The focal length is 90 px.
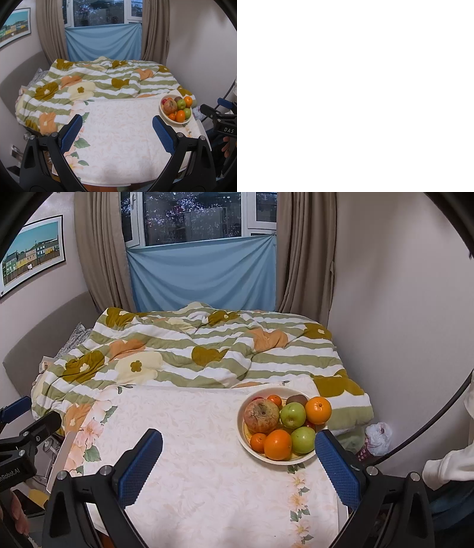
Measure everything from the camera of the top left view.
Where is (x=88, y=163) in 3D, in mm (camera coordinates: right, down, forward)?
(-106, 264, 240)

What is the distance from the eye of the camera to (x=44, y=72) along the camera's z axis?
103.0 cm

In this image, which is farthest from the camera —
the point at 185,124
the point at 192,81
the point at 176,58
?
the point at 176,58

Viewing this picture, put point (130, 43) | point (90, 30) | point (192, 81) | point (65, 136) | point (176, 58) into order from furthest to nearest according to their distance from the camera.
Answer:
point (130, 43), point (90, 30), point (176, 58), point (192, 81), point (65, 136)

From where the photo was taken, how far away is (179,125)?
34.4cm

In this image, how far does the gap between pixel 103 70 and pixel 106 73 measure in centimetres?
6.0

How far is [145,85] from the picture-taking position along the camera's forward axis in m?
0.91

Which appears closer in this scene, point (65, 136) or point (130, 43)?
point (65, 136)

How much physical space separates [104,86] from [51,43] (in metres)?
1.23

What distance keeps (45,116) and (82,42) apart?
1.29 meters

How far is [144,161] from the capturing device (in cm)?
24.5

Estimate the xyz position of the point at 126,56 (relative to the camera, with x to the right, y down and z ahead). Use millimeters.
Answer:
(151, -616, 1579)

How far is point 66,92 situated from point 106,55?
1031mm

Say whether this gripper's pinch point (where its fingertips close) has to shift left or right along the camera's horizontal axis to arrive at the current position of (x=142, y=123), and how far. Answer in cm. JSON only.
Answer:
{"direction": "right", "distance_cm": 10.8}

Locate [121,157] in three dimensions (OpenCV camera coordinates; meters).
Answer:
(0.011, 0.241, 0.263)

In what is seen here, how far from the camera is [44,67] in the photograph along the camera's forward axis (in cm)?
115.4

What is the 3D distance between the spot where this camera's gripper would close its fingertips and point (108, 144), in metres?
0.25

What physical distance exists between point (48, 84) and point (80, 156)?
0.92 metres

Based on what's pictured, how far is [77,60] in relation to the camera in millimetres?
1521

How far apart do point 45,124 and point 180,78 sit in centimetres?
160.6

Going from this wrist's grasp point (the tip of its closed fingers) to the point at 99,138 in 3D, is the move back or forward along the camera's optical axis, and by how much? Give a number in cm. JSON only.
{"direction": "forward", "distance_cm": 19.5}

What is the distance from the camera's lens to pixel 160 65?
3.952 feet

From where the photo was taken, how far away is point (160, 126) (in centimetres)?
8.7

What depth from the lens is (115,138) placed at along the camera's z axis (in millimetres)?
326

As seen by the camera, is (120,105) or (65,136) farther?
(120,105)

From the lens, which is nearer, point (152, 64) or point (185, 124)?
point (185, 124)

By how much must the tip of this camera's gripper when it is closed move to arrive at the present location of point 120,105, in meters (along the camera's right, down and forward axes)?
(0.012, 0.042, 0.327)
